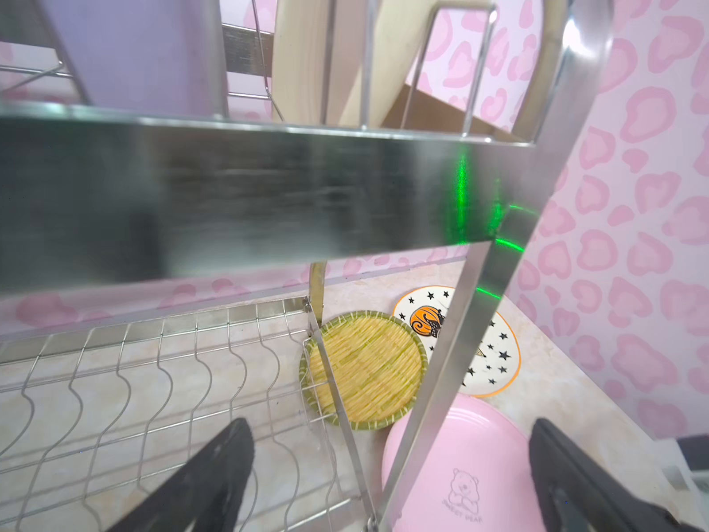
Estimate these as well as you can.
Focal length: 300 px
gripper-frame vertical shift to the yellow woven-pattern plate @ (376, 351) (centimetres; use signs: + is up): -22
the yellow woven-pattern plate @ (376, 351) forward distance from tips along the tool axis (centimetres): 28
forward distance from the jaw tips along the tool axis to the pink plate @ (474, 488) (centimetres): 14
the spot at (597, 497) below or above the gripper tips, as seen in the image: below
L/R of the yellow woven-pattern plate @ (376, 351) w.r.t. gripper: left
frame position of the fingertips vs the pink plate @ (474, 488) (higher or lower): higher
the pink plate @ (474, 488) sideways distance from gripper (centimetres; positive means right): 10
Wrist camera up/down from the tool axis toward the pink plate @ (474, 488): down
